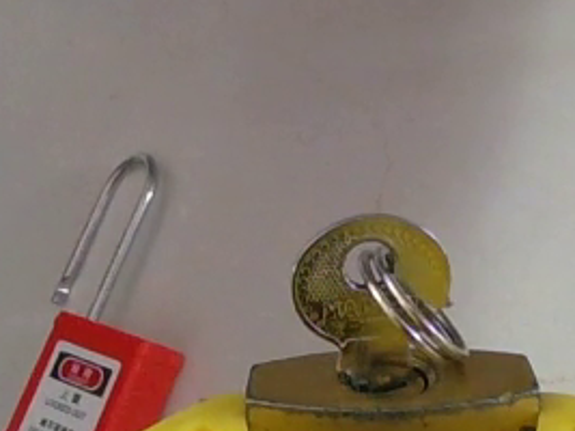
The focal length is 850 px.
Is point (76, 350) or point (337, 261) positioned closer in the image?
point (337, 261)

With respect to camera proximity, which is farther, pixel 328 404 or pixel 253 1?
pixel 253 1

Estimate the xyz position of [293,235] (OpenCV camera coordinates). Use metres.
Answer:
(0.002, 0.006, 0.266)

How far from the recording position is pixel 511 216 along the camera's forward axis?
0.760ft

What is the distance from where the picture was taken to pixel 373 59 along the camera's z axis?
274mm

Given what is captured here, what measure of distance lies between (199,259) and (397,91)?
0.084 metres

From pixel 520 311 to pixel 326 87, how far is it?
3.99 inches

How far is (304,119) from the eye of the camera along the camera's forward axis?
279mm

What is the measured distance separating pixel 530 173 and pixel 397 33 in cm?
7.0

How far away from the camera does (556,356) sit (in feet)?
0.699

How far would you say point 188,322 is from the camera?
274 millimetres

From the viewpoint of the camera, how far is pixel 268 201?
275 mm

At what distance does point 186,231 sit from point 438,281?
7.93 inches

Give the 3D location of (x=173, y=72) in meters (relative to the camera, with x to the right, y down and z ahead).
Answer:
(-0.042, -0.053, 0.317)

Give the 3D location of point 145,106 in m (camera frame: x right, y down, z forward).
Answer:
(-0.052, -0.040, 0.318)

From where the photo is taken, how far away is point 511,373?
8.8 cm

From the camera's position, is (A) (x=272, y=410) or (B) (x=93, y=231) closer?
(A) (x=272, y=410)

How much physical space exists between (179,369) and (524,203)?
0.382 feet

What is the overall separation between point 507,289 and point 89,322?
0.126 metres

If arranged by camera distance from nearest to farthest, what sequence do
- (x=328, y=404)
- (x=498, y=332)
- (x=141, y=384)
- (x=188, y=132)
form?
1. (x=328, y=404)
2. (x=498, y=332)
3. (x=141, y=384)
4. (x=188, y=132)

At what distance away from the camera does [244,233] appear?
275mm

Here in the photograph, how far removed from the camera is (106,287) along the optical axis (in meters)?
0.294

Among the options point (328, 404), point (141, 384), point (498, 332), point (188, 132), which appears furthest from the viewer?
point (188, 132)
